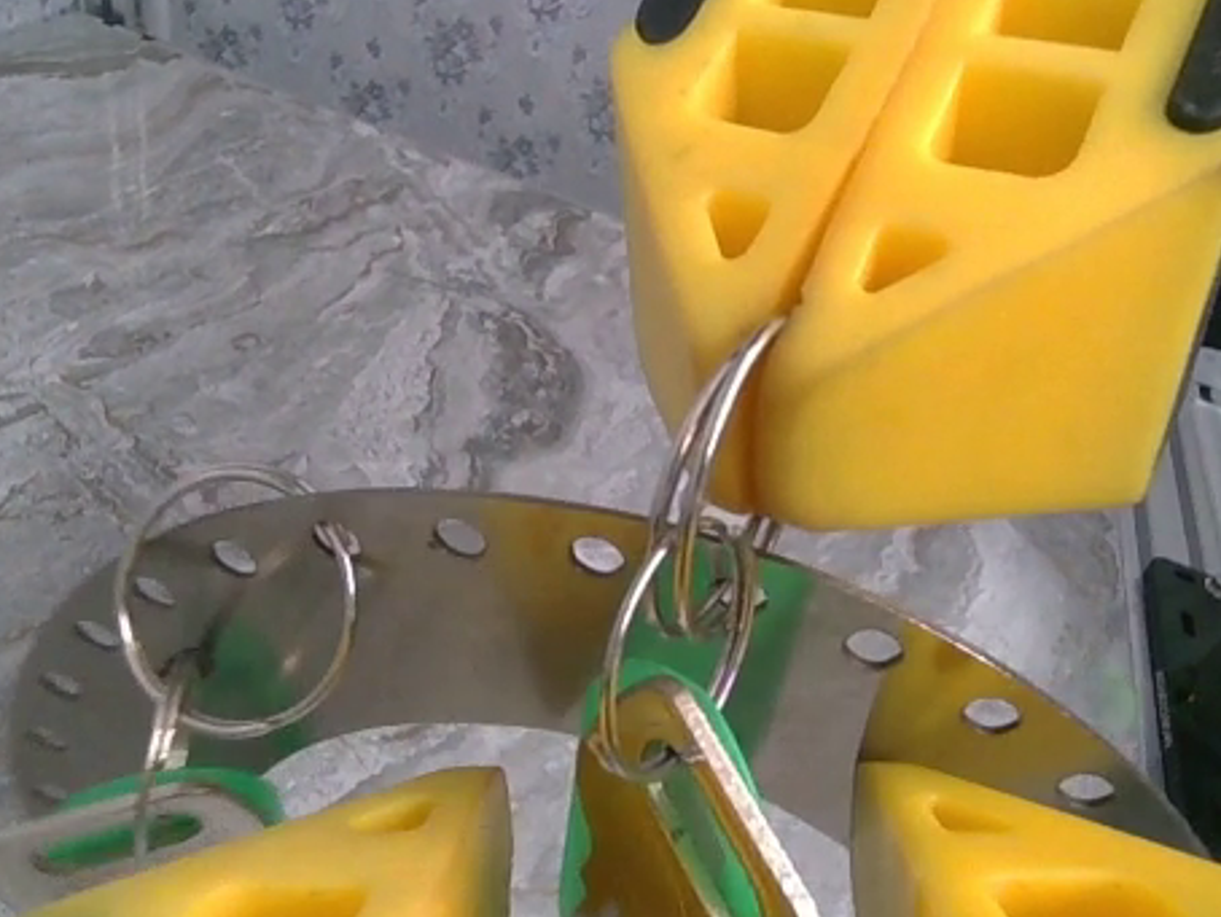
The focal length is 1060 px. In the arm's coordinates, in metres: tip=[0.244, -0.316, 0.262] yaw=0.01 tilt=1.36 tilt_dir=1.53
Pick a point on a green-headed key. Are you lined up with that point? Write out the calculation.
Green-headed key: pixel (692, 861)
Going straight down, the gripper lands at: (678, 826)
Offset right in the image ~ 0.000 m
Offset up in the image ~ -0.007 m
Image right, in the arm's axes = (cos(yaw), sin(yaw)) = (cos(0.01), sin(0.01)) = (1.000, 0.010)
Image up, in the arm's axes = (-sin(yaw), cos(yaw)) = (-0.010, 1.000)
Move = offset right * image right + offset up * image up = 0.000 * (1.000, 0.010) + (-0.007) * (-0.010, 1.000) = (0.000, -0.007) m
New position = tip + move = (0.244, -0.316) + (0.000, -0.007) = (0.244, -0.323) m
Length of the move = sqrt(0.000**2 + (-0.007)**2) = 0.007 m
Lined up (within 0.02 m)? 0.007 < 0.02, so yes
